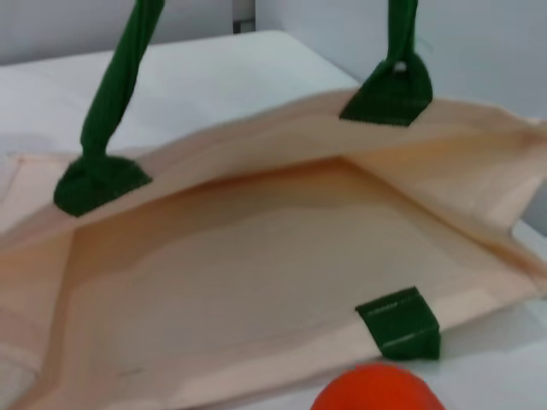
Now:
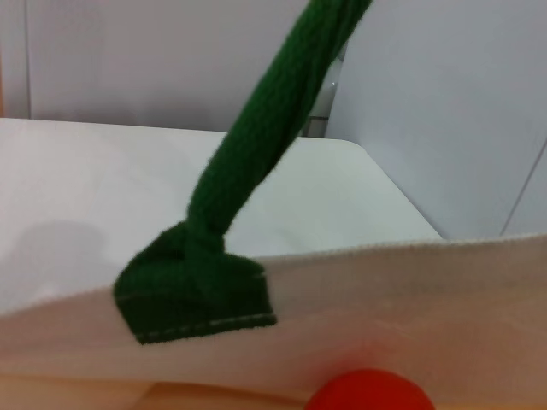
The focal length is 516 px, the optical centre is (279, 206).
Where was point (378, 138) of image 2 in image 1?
[300, 23]
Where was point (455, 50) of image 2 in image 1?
out of view
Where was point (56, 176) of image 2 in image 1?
[12, 107]
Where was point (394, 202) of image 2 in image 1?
[321, 70]
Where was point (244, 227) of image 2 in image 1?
[187, 112]
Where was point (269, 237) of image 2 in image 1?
[211, 115]
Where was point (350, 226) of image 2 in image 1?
[283, 95]
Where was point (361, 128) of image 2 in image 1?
[285, 19]
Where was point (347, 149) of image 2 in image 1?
[274, 40]
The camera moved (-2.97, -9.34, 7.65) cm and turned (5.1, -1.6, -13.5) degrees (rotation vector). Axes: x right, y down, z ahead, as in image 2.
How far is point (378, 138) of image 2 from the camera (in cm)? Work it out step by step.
In image 1: (300, 23)
Lens distortion: small
With the camera's turn undone = (300, 23) rotated by (-5.1, 1.6, 13.5) degrees = (349, 84)
Parallax in y = 84 − 138 = -54 px
Pixels from centre = 84 − 206 = -122 px
Depth = (focal length × move down − pixels from centre × move ahead) / parallax = (516 × (-9.34) − (-122) × 7.65) / (-54) = (-4819.44 − (-933.3)) / (-54) = -3886.14 / (-54) = 72.0 cm
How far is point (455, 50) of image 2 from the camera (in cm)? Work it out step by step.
In image 1: out of view, so can't triangulate
Depth by eye ≈ 58.4 cm
